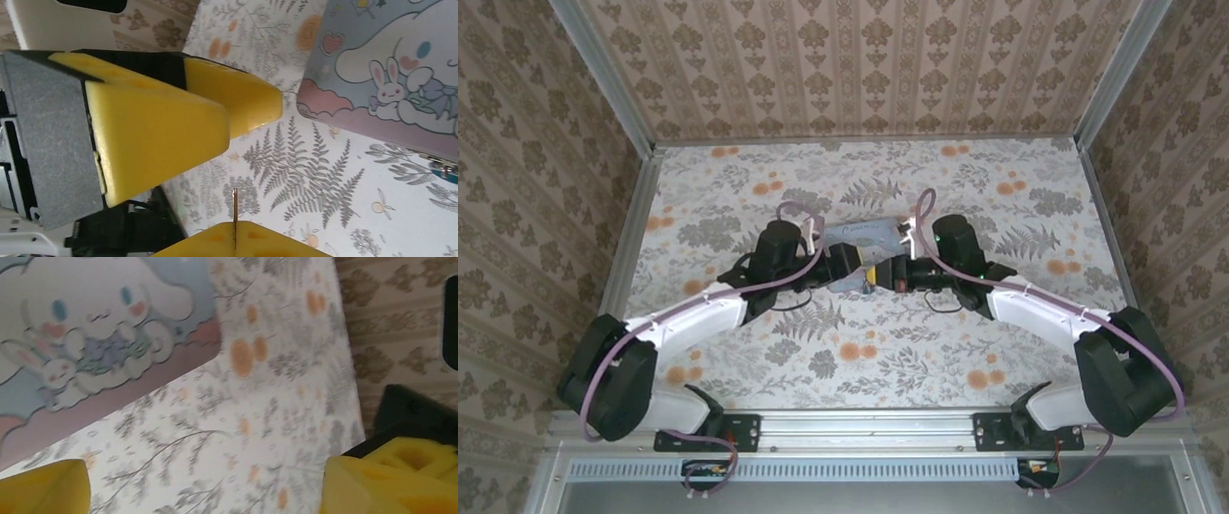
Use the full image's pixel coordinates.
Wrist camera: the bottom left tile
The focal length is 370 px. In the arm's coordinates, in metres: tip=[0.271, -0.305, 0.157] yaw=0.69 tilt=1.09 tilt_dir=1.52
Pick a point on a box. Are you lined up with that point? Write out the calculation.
Box: at (36, 300)
Going straight down, the gripper lands at: (61, 464)
Gap right in the image ≈ -0.017 m
Gap up in the image ≈ 0.058 m
Image right, in the arm's axes = (cos(yaw), sin(yaw)) = (cos(0.69), sin(0.69)) = (0.771, 0.637)
Image up, in the arm's axes = (-sin(yaw), cos(yaw)) = (-0.637, 0.771)
Move = gap right × image right + gap up × image up = -0.017 × (0.771, 0.637) + 0.058 × (-0.637, 0.771) = (-0.050, 0.034) m
Target = tip + move = (0.271, -0.305) + (-0.050, 0.034) = (0.221, -0.271) m
Length of the move = √((-0.050)² + 0.034²) = 0.060 m
Lined up (within 0.02 m)? 0.060 ≥ 0.02, so no
